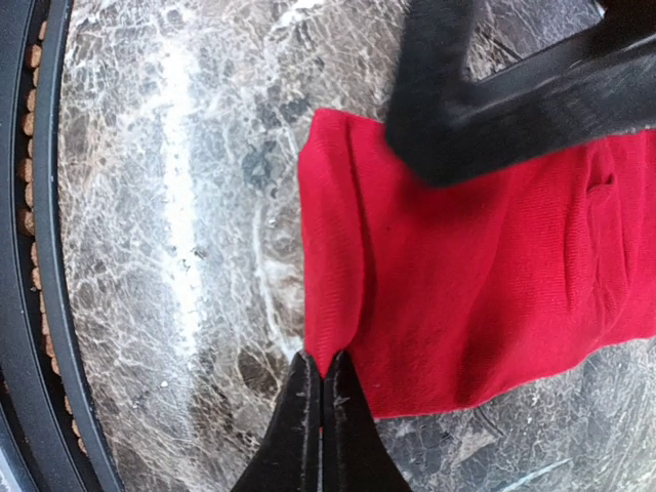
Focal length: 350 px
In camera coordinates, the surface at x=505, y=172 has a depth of 3.5 in.
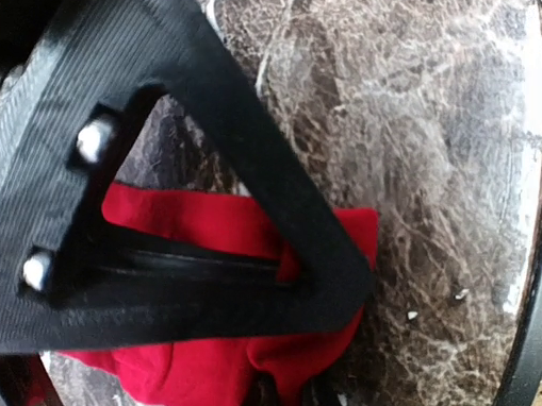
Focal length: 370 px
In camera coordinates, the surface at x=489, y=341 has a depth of 2.9 in.
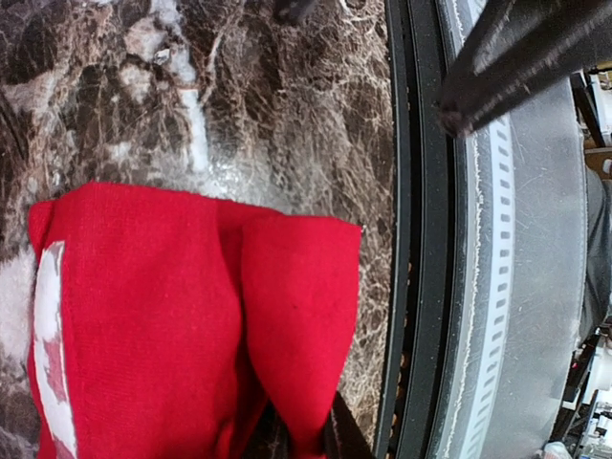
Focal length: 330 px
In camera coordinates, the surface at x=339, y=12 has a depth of 4.4 in.
